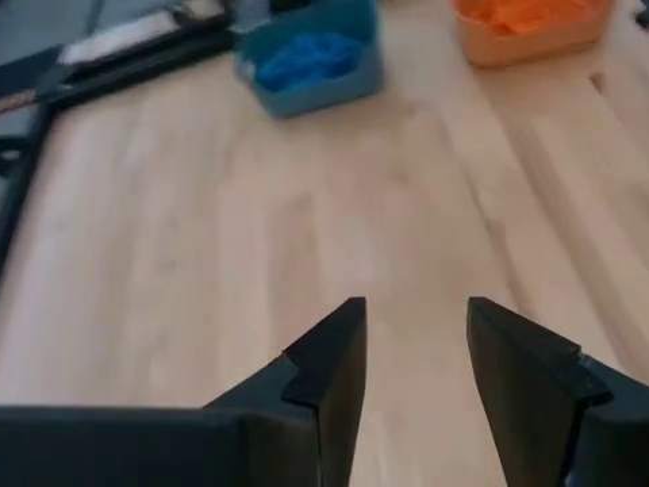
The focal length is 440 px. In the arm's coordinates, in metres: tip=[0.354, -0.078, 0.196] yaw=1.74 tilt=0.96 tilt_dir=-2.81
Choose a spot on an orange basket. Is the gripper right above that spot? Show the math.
Orange basket: at (513, 31)
Where the gripper would land: (469, 455)
Gap right in the image ≈ 0.084 m
Gap up in the image ≈ 0.356 m
Image right, in the arm's axes = (cos(yaw), sin(yaw)) = (cos(1.74), sin(1.74)) = (-0.168, 0.986)
Image up, in the arm's axes = (-sin(yaw), cos(yaw)) = (-0.986, -0.168)
Move = gap right · image right + gap up · image up = 0.084 · (-0.168, 0.986) + 0.356 · (-0.986, -0.168) = (-0.365, 0.023) m
New position = tip + move = (0.354, -0.078) + (-0.365, 0.023) = (-0.011, -0.055) m
Length of the move = √((-0.365)² + 0.023²) = 0.366 m
Lined up (within 0.02 m)? 0.366 ≥ 0.02, so no
